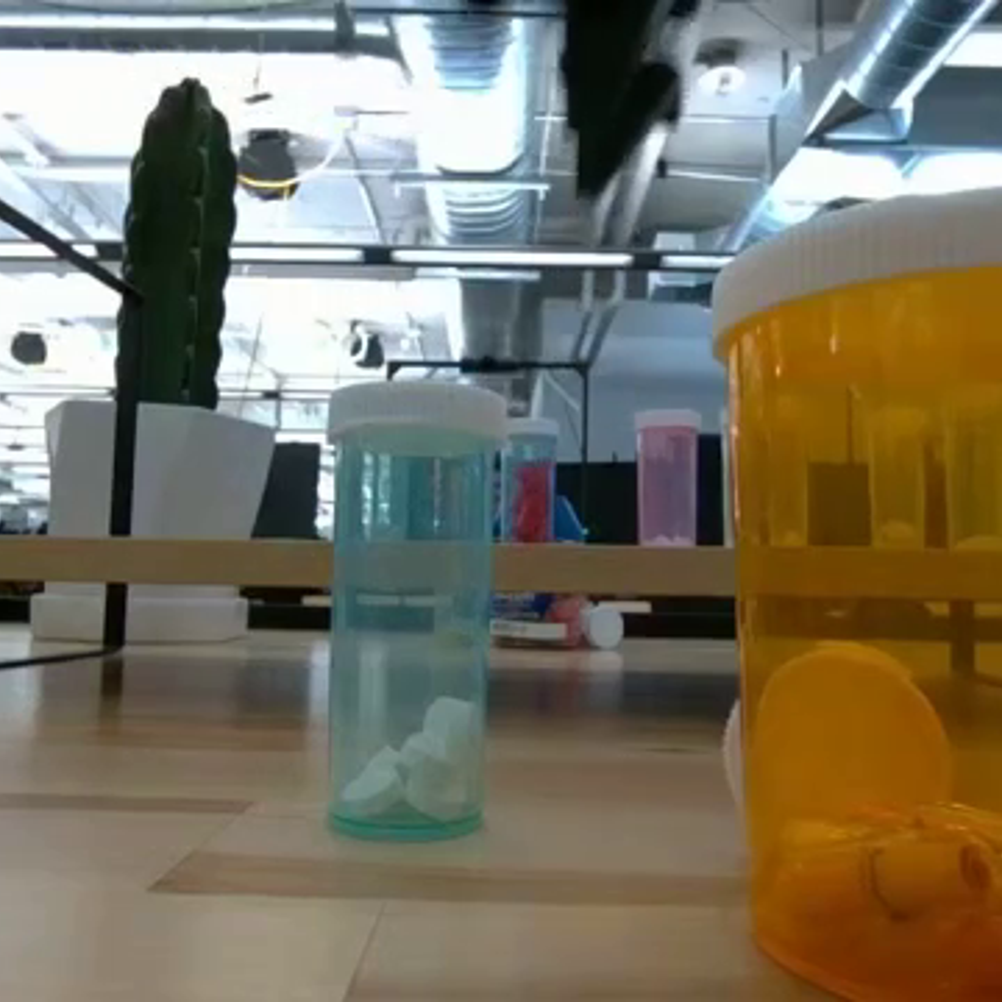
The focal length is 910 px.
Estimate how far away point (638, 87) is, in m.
0.415
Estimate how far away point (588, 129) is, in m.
0.357
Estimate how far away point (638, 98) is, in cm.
41.4
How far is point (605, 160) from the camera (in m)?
0.406
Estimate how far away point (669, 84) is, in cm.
41.5
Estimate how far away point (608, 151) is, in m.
0.407
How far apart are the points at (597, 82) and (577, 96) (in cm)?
0.9
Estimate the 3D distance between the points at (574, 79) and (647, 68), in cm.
8.1
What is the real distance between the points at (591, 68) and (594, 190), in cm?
6.0
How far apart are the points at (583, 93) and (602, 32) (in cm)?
2.3
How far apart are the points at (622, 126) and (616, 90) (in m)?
0.054
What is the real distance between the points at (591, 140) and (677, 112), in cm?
7.7
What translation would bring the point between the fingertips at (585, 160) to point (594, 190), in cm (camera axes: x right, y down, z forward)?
0.6, 0.6, 2.2
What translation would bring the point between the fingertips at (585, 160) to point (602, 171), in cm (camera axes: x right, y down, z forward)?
1.0, -0.3, 2.2
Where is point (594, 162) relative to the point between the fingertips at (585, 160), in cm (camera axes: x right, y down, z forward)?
0.6, -0.8, 2.4
